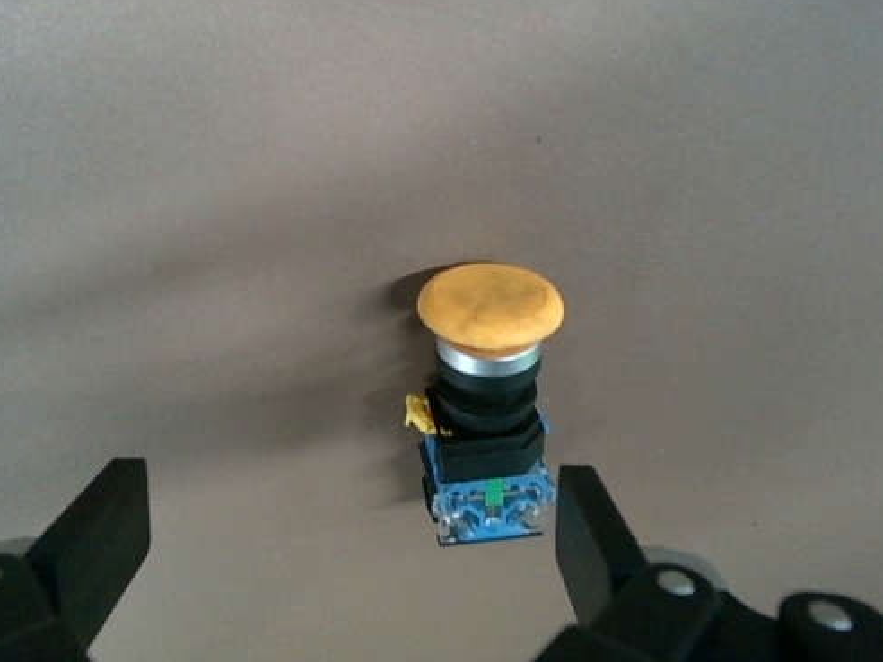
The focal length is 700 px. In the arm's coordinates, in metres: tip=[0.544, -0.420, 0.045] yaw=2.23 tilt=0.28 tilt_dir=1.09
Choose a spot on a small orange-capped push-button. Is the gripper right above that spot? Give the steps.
Small orange-capped push-button: pixel (492, 309)
Going straight down, the gripper lands at: (342, 388)
Gap right in the image ~ 0.040 m
Gap up in the image ~ 0.036 m
Image right, in the arm's axes = (cos(yaw), sin(yaw)) = (cos(2.23), sin(2.23)) = (-0.612, 0.790)
Image up, in the arm's axes = (-sin(yaw), cos(yaw)) = (-0.790, -0.612)
Move = gap right * image right + gap up * image up = 0.040 * (-0.612, 0.790) + 0.036 * (-0.790, -0.612) = (-0.053, 0.010) m
Goal = tip + move = (0.544, -0.420) + (-0.053, 0.010) = (0.491, -0.410) m
Length of the move = sqrt((-0.053)**2 + 0.010**2) = 0.054 m
Lined up (within 0.02 m)? 0.054 >= 0.02, so no
